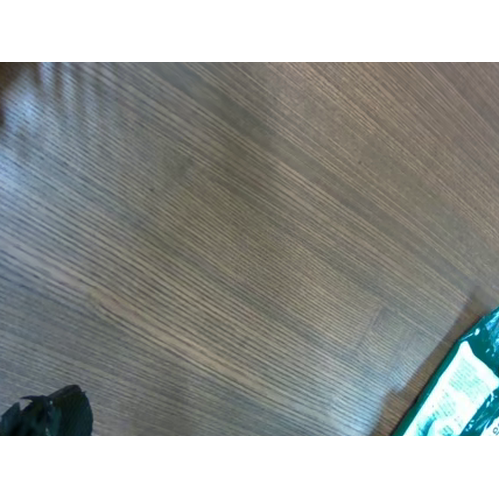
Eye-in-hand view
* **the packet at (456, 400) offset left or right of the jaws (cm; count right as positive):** +11.8
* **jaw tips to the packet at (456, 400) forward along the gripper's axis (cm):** 15.1
